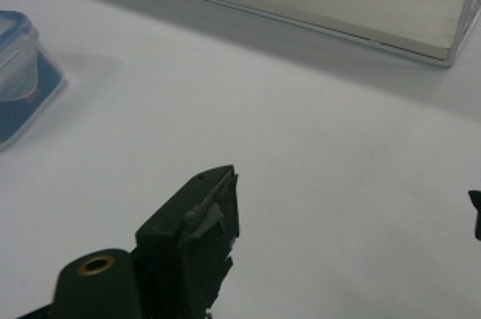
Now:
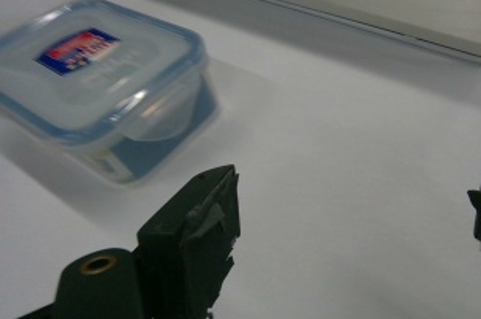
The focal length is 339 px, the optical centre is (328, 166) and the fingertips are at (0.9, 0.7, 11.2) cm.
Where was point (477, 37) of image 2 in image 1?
[436, 41]
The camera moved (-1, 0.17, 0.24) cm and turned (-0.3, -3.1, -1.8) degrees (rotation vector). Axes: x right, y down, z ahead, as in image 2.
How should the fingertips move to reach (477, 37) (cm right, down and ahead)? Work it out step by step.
Match in image 1: (436, 41)
Lens distortion: small
Corrected for the turn = (436, 41) rotated by (0.3, 3.1, 1.8) degrees = (461, 40)
Shift in x = 461 − 477 = -16 px
Pixels from centre = 461 − 328 = 133 px
Depth = (focal length × move right − pixels from centre × move ahead) / shift = (339 × (-1) − 133 × 0.24) / (-16) = (-339 − 31.92) / (-16) = -370.92 / (-16) = 23.2 cm
Right of the camera = (x − centre x) × depth / focal length = (477 − 328) × 23.2 / 339 = 10.2 cm
Down from the camera = (y − centre y) × depth / focal length = (37 − 166) × 23.2 / 339 = -8.8 cm
Offset = (right, down, depth) − fingertips = (10.2, -8.8, 23.2) − (0.9, 0.7, 11.2) = (9.3, -9.5, 12.0) cm
Between the fingers? no
